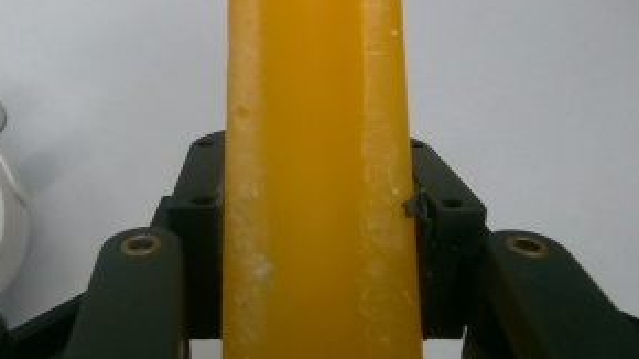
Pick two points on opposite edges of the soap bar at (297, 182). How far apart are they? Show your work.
True span ≈ 3.2 cm
Opposite edges: (225, 182), (410, 182)
Apparent span = 410 - 225 = 185 px
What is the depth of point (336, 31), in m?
0.086
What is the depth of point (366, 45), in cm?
8.6
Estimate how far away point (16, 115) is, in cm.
24.1
